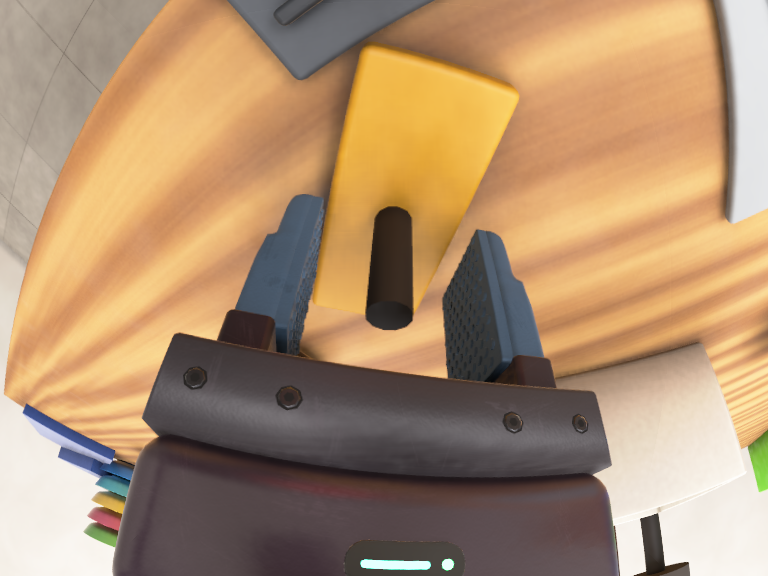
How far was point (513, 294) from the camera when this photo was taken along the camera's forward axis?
10.0 cm

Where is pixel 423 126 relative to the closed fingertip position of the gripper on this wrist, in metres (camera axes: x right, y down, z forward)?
(0.010, -0.037, -0.026)

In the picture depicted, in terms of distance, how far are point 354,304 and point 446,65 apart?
0.11 metres

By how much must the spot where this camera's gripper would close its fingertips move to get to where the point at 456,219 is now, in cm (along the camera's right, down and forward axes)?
(2.5, -1.3, 0.0)

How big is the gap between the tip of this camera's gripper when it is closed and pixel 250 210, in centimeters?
6.3

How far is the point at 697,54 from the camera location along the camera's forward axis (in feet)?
0.25

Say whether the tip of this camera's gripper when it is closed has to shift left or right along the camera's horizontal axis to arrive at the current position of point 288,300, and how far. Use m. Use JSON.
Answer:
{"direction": "left", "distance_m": 0.025}

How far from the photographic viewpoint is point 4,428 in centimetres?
94.9

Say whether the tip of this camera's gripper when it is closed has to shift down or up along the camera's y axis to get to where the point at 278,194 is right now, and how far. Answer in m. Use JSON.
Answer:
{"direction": "up", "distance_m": 0.025}

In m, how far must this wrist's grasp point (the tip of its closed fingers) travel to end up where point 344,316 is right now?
0.07

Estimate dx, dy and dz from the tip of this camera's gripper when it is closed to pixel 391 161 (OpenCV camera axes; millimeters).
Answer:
(0, -29, -16)

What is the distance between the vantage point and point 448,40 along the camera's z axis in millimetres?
92

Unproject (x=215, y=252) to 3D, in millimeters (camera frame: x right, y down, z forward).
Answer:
(-82, -17, 164)

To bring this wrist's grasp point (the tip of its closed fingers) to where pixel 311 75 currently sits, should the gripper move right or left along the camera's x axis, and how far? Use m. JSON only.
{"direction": "left", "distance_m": 0.026}

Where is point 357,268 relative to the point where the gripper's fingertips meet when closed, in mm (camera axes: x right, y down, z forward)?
(-13, 4, 22)

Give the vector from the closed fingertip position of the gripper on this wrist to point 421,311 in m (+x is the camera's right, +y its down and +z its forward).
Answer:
(0.017, 0.025, 0.059)

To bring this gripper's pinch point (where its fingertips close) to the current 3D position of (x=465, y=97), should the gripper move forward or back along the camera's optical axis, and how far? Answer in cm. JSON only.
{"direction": "back", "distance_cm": 3.4}

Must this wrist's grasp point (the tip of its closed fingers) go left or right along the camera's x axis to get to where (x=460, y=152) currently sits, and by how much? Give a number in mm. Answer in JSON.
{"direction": "right", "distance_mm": 23}

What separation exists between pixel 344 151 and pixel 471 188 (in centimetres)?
4.5

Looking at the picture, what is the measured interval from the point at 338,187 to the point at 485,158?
51mm
